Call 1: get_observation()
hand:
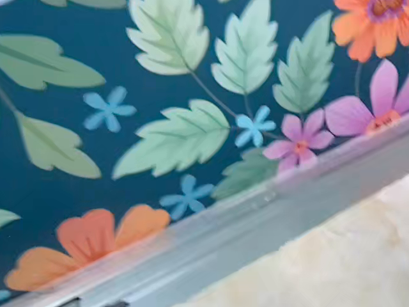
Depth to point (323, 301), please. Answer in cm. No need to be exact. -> 23cm
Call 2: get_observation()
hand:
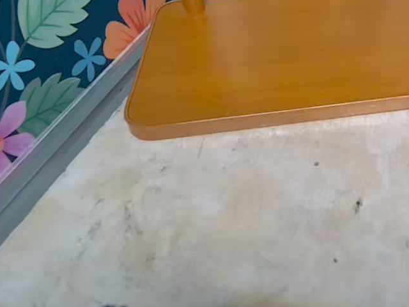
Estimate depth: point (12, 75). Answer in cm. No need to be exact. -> 35cm
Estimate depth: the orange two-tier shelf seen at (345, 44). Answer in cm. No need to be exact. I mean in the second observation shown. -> 28cm
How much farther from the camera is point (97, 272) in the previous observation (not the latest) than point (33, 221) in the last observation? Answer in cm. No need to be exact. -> 6cm
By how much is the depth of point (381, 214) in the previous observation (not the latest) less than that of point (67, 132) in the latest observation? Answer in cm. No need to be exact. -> 12cm
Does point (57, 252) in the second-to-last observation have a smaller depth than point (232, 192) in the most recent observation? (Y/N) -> N
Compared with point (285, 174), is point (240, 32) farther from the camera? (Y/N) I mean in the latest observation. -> Y
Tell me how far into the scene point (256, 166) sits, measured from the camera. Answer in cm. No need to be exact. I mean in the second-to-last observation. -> 34cm
